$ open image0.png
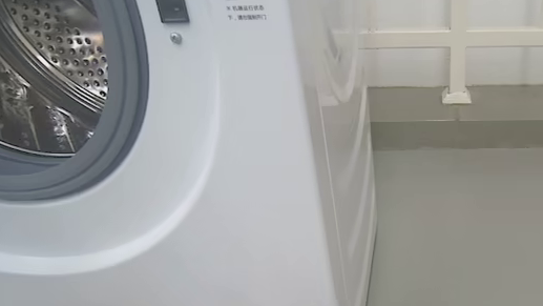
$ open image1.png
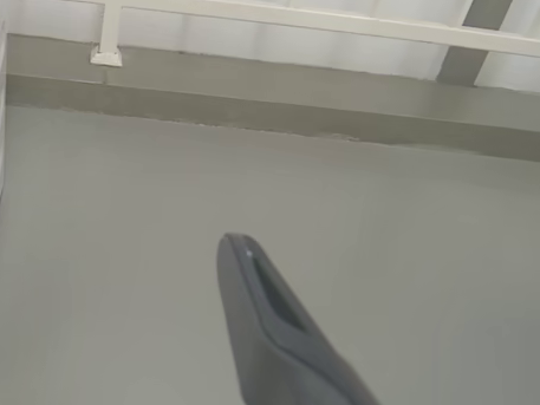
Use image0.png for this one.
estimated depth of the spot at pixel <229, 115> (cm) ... 43.7
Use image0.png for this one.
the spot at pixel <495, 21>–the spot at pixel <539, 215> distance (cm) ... 50.1
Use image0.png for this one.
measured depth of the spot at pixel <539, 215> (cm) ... 82.3
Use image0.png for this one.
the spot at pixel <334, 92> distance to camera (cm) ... 52.6
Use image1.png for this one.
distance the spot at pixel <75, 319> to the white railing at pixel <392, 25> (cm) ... 89.6
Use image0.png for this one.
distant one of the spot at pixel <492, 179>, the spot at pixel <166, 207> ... spot at pixel <492, 179>
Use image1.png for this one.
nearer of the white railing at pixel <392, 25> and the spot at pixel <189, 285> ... spot at pixel <189, 285>
